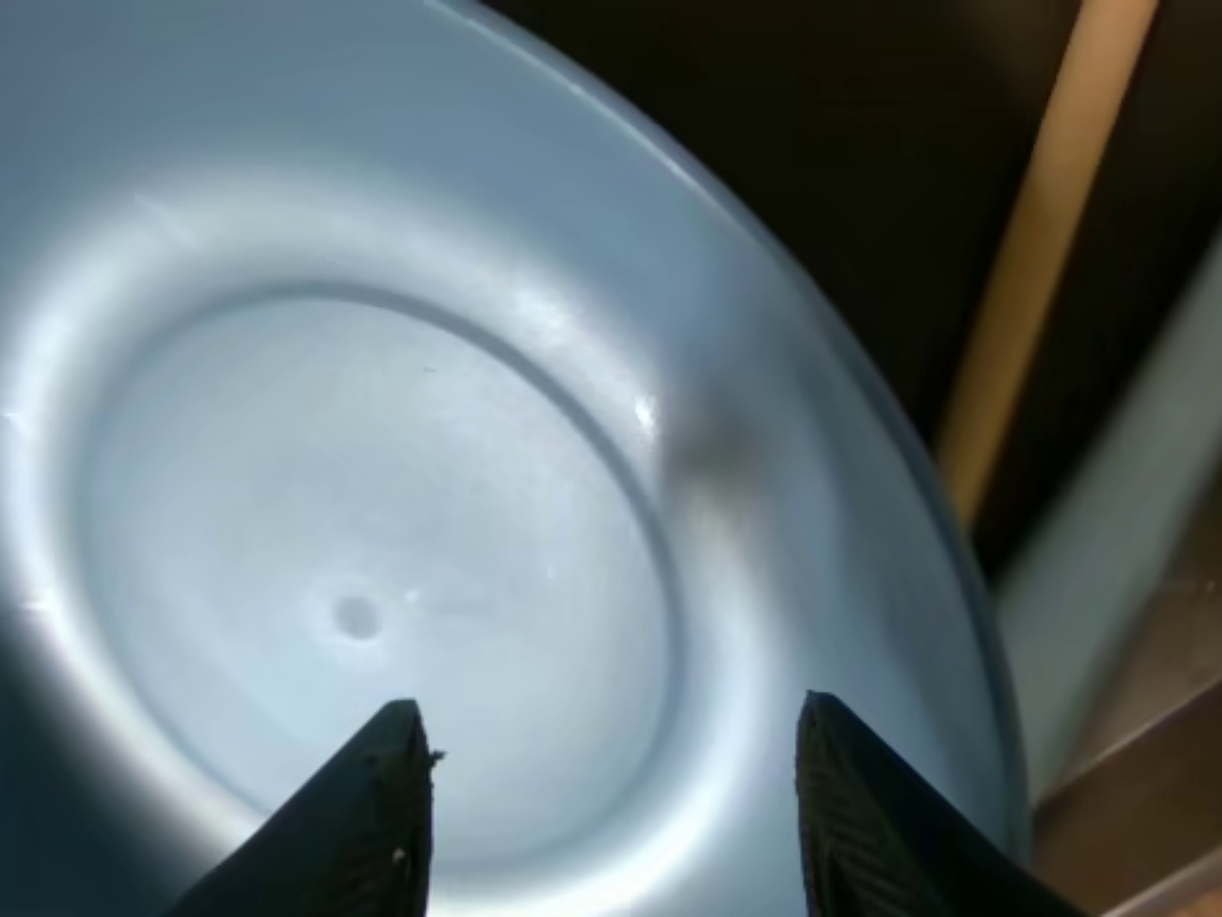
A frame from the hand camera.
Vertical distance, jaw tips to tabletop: 46mm.
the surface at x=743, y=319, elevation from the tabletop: 0mm.
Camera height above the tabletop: 121mm.
